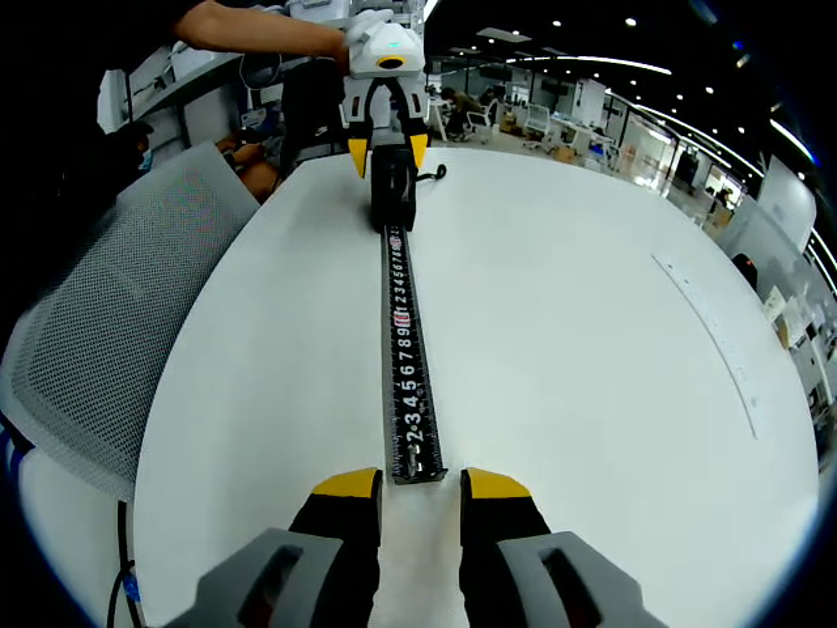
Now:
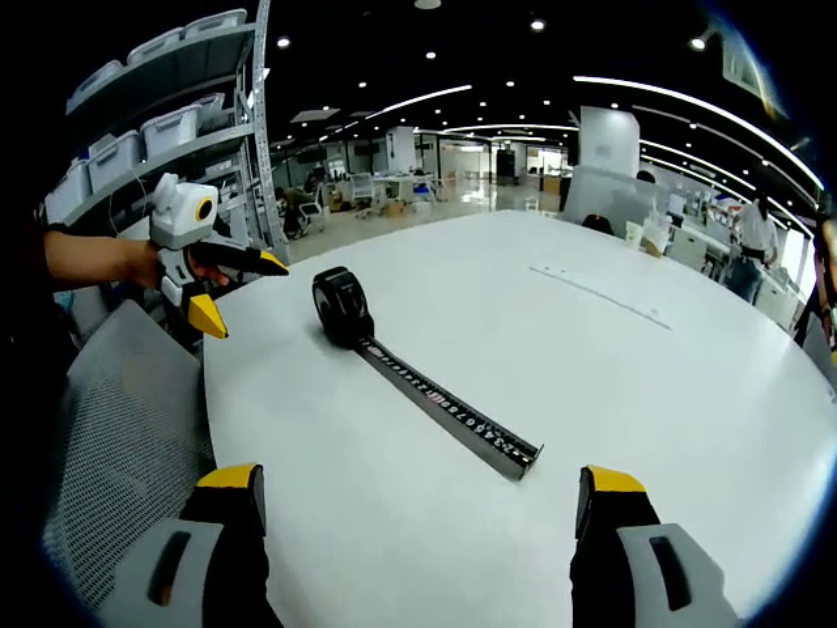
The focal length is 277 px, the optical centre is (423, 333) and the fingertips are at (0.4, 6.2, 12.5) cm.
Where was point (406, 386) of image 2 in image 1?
[386, 290]
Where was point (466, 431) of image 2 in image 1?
[391, 377]
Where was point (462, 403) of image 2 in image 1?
[420, 342]
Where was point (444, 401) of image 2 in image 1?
[406, 327]
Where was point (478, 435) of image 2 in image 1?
[399, 391]
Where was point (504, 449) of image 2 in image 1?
[409, 433]
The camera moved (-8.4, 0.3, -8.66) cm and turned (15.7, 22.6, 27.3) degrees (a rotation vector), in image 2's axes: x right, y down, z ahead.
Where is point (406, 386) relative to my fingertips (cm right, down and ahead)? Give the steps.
Same point in image 1: (386, 290)
Lens distortion: small
Without the rotation = (386, 290) rotated by (-15.7, -22.6, -27.3) degrees = (265, 418)
Parallax in x = 265 - 406 = -141 px
Pixels from centre = 265 - 423 = -158 px
Depth = (focal length * move right - pixels from centre * move ahead) / parallax = (277 * (-8.4) - (-158) * (-8.66)) / (-141) = (-2326.8 - 1368.28) / (-141) = -3695.08 / (-141) = 26.2 cm
Right of the camera = (x - centre x) * depth / focal length = (406 - 423) * 26.2 / 277 = -1.6 cm
Down from the camera = (y - centre y) * depth / focal length = (386 - 333) * 26.2 / 277 = 5.0 cm
Offset = (right, down, depth) - fingertips = (-1.6, 5.0, 26.2) - (0.4, 6.2, 12.5) = (-2.0, -1.2, 13.7) cm
Would closing now pinch that exact spot? no
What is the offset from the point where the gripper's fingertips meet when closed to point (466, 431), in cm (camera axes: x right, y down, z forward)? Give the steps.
Same point in image 1: (391, 377)
Lens distortion: small
Without the rotation = (391, 377) rotated by (-15.7, -22.6, -27.3) degrees = (315, 512)
Parallax in x = 315 - 466 = -151 px
Pixels from centre = 315 - 423 = -108 px
Depth = (focal length * move right - pixels from centre * move ahead) / parallax = (277 * (-8.4) - (-108) * (-8.66)) / (-151) = (-2326.8 - 935.28) / (-151) = -3262.08 / (-151) = 21.6 cm
Right of the camera ~ 3.5 cm
Down from the camera ~ 8.0 cm
Offset = (right, down, depth) - fingertips = (3.5, 8.0, 21.6) - (0.4, 6.2, 12.5) = (3.1, 1.8, 9.1) cm
Would closing now pinch that exact spot? no
